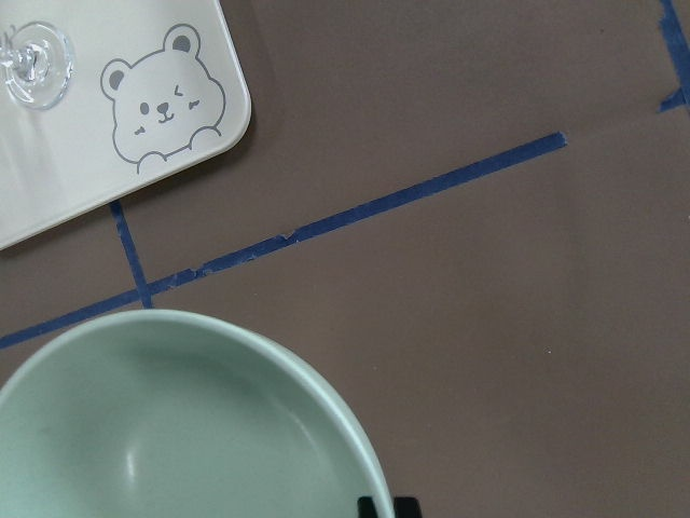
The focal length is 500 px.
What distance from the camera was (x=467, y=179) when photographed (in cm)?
32.3

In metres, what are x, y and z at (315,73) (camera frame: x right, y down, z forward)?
(-0.022, -0.127, 0.346)

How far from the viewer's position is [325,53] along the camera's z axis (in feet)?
1.125

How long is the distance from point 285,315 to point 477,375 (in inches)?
5.55

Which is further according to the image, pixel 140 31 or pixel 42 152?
pixel 42 152

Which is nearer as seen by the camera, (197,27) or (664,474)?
(664,474)

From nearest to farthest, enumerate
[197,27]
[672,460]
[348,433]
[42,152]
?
[348,433] < [672,460] < [197,27] < [42,152]

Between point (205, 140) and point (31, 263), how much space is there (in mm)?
200

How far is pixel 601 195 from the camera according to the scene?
301mm

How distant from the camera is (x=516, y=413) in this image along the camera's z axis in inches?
12.81

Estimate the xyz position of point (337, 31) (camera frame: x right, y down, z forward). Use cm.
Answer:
(-0.6, -15.3, 33.9)

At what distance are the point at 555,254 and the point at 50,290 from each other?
15.85 inches

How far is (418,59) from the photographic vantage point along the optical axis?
0.326 metres

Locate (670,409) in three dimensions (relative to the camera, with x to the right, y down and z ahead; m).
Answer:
(0.195, 0.092, 0.300)

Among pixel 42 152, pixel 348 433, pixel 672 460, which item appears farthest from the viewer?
pixel 42 152

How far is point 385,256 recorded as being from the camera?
0.342 m

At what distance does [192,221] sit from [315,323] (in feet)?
0.404

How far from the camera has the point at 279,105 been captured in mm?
355

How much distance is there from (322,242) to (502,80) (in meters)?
0.158

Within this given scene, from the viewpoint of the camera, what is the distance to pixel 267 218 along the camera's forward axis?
0.364 metres

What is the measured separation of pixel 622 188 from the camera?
298 millimetres

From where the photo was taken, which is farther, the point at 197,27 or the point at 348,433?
the point at 197,27
